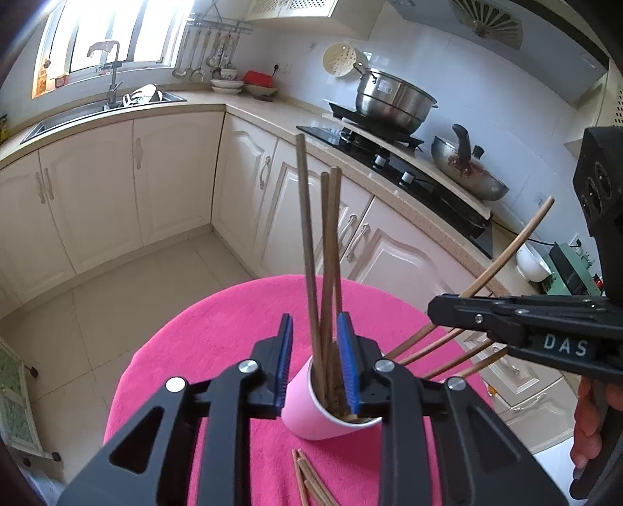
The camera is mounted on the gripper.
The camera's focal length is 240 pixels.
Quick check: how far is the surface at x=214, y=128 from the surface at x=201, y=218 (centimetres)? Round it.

52 centimetres.

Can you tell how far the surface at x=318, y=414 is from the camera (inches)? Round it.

6 inches.

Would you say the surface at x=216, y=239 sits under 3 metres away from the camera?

Yes.

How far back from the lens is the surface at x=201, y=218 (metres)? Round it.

1.23 metres.

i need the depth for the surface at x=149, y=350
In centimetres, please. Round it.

21 centimetres.

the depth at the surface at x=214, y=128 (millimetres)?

901 millimetres.

